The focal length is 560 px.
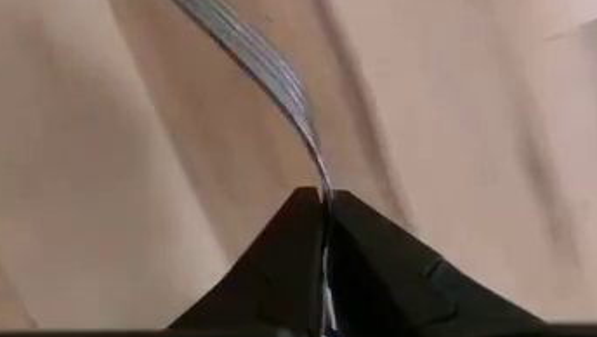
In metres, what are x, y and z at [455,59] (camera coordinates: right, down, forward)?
(0.036, -0.025, 0.129)

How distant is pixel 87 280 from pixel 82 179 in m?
0.02

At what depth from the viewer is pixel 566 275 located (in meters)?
0.15

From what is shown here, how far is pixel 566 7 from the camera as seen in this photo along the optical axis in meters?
0.13

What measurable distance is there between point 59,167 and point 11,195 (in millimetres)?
12

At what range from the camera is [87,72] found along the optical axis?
113mm

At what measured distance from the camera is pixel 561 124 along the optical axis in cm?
14.0

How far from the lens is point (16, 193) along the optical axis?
118mm

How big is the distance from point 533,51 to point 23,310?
0.13 meters

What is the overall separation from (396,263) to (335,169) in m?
0.06

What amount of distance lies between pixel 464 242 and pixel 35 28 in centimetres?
11.1

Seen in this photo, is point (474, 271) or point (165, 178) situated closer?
point (165, 178)

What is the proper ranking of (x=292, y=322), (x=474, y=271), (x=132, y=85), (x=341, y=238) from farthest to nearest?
(x=474, y=271), (x=132, y=85), (x=341, y=238), (x=292, y=322)

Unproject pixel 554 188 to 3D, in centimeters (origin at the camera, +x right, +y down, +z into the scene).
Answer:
(6.5, 0.5, 14.6)

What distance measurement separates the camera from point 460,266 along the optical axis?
0.485ft

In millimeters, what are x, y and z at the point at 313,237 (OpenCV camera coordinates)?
(2, 10, 83)

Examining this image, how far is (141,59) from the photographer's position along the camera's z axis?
0.376ft

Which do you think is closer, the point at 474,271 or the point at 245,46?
the point at 245,46

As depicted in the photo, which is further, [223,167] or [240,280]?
[223,167]

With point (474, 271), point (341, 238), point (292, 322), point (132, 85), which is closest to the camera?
point (292, 322)

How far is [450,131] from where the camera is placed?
0.442ft

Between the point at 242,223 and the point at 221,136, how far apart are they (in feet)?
0.07

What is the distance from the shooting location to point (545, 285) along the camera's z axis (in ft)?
0.51
